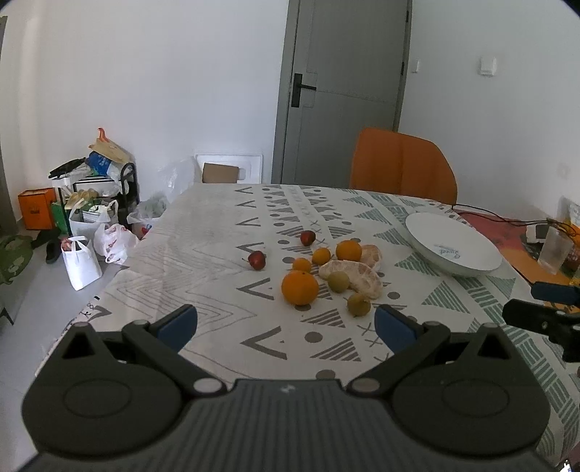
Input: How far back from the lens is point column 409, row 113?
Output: It's roughly 1585 mm from the lens.
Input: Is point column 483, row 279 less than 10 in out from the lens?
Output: no
